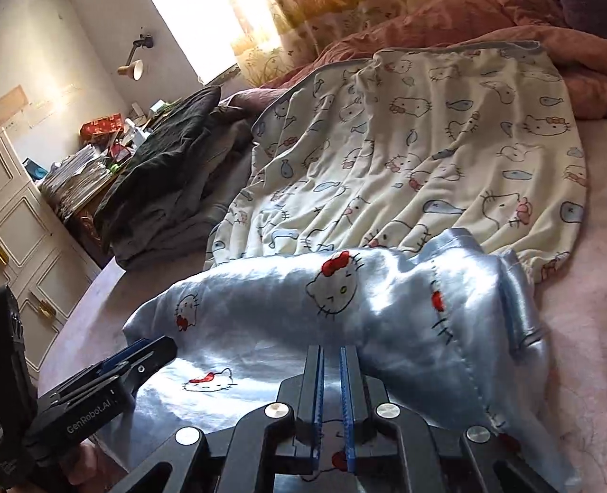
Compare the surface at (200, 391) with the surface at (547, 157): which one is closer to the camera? the surface at (200, 391)
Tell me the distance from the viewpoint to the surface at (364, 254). about 12.9 cm
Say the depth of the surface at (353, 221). about 20.6 cm
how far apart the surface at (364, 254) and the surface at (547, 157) about 19.1 cm
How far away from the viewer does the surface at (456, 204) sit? about 18.8 cm
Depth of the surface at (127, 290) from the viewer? about 40.5 cm
